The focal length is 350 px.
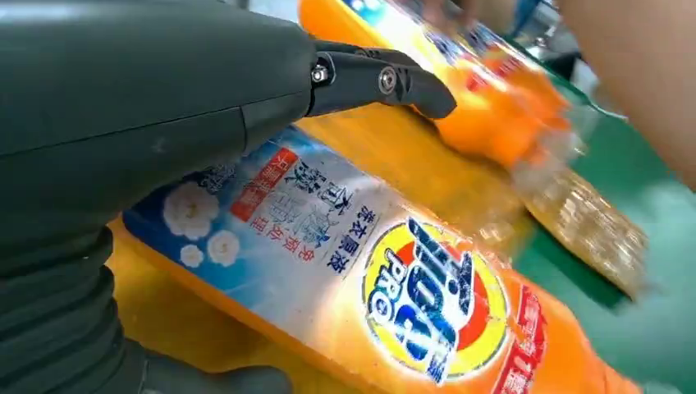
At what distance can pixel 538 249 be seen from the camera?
0.786 feet

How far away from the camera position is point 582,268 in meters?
0.241

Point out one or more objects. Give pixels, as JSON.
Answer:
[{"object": "orange bottle", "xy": [395, 304]}]

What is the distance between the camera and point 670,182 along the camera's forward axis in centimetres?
34.3

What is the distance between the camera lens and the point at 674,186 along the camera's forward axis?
1.118 feet

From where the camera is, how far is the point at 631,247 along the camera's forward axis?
26.4cm

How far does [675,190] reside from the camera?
33.6 centimetres
